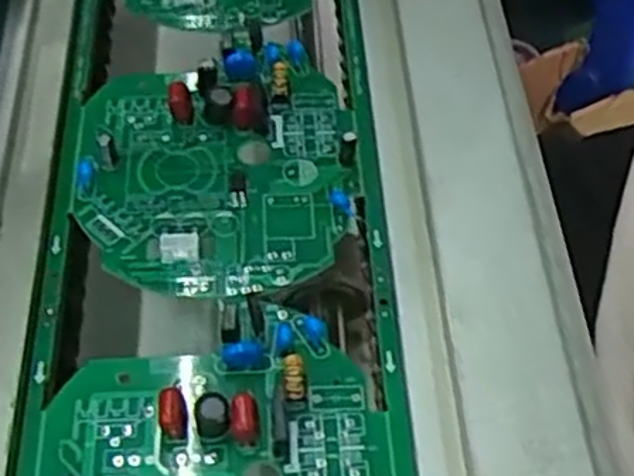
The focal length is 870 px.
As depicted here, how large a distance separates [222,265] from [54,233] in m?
0.049

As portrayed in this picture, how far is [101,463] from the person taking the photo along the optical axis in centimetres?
20.9

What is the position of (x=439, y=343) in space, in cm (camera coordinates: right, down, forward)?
(3.1, 2.7, 22.2)

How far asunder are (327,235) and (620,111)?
0.911 m

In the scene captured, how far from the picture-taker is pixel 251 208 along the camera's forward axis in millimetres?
254

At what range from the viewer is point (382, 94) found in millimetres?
276

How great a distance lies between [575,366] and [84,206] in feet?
0.465

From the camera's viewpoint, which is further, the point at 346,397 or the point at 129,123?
the point at 129,123

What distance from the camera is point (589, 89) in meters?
1.077

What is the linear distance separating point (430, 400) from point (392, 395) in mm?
14

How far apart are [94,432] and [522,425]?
0.341ft

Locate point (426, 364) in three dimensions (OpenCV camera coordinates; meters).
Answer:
(0.028, 0.032, 0.219)

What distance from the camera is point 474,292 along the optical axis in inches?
8.94

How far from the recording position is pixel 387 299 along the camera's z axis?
0.239 m

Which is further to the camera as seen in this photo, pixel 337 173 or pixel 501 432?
pixel 337 173

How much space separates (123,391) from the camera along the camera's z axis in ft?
0.721

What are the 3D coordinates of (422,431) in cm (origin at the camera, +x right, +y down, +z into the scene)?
(2.5, 4.6, 20.9)

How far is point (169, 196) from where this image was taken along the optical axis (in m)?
0.254

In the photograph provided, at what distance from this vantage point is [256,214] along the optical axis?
0.253m

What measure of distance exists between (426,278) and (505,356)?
32 millimetres

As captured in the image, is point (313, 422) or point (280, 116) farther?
point (280, 116)
